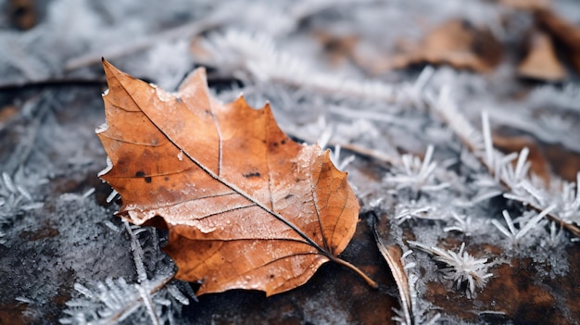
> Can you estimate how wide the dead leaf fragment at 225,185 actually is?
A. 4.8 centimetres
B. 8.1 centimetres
A
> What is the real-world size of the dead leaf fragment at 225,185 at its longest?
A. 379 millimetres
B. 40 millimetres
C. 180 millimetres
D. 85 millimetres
D
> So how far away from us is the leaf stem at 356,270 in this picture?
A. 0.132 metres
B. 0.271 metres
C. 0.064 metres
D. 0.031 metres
A
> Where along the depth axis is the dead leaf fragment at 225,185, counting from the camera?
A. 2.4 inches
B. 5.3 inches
B
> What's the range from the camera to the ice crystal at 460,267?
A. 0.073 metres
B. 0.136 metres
B
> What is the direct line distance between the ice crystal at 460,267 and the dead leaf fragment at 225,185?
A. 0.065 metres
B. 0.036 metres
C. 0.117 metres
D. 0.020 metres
A
